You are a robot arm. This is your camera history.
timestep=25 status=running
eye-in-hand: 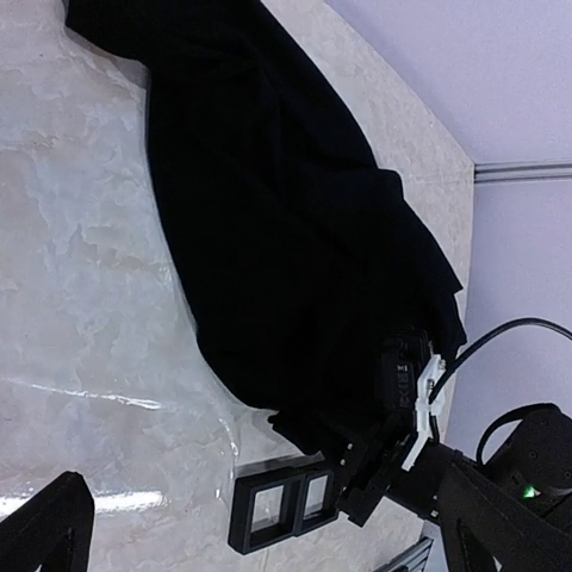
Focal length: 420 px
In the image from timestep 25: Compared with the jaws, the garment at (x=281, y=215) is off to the right.
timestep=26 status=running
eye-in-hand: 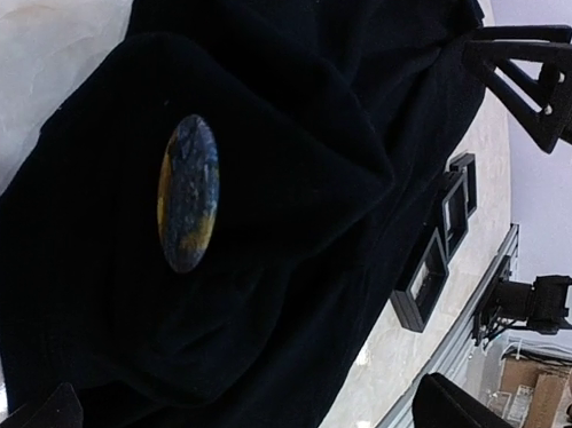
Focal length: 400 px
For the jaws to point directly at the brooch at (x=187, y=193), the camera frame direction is up.
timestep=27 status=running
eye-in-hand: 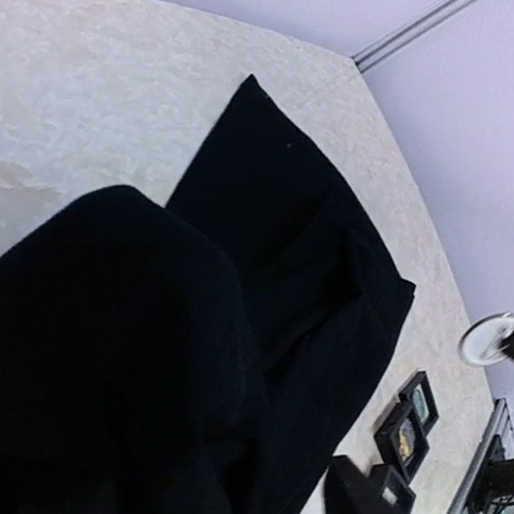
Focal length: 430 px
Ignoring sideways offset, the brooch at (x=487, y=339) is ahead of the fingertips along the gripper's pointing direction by 111 mm.
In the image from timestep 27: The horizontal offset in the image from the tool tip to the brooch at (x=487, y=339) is 156 mm right.
